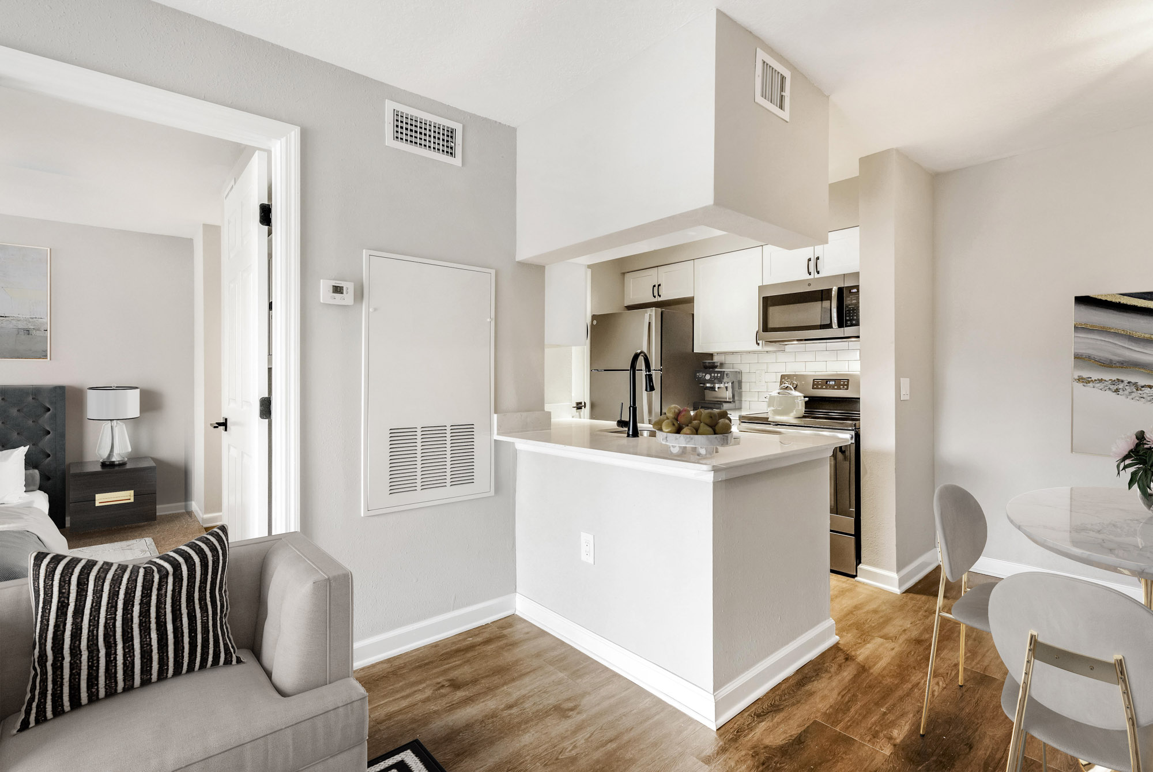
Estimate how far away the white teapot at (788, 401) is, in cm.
379.1
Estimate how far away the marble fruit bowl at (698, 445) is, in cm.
212.1
